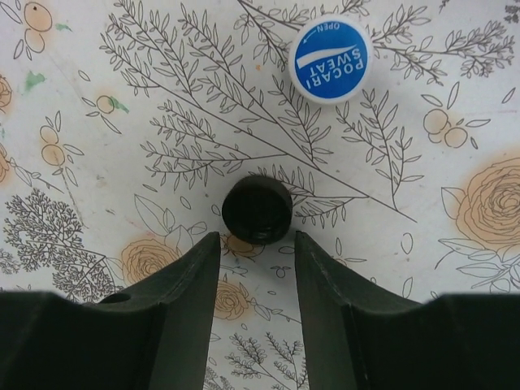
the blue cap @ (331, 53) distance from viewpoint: 10.8 centimeters
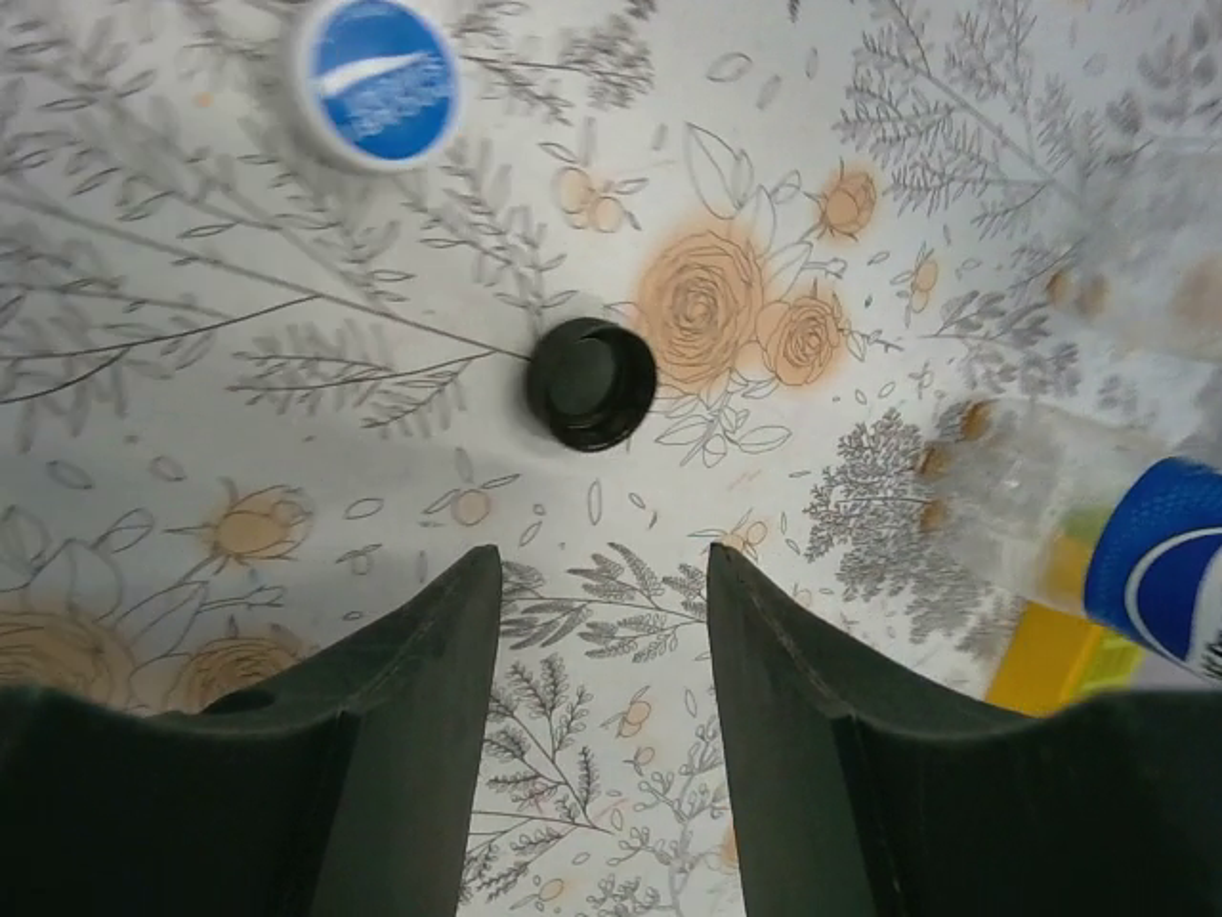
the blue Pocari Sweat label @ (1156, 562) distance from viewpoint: 20.6 centimeters
